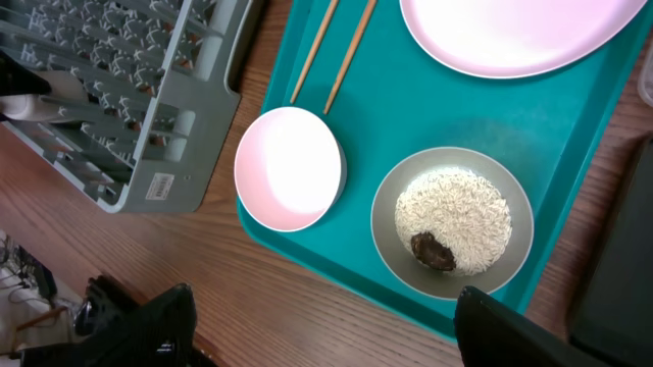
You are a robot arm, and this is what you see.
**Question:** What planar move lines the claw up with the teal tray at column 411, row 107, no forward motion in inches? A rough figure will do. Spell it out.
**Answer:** right by three inches, up by zero inches

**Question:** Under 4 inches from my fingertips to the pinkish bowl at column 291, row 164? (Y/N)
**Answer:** N

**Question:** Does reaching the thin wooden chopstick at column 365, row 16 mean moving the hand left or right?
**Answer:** right

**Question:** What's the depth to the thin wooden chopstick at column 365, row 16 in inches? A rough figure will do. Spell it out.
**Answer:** thirteen inches

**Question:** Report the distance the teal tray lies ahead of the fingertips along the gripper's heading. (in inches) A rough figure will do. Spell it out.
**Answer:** ten inches

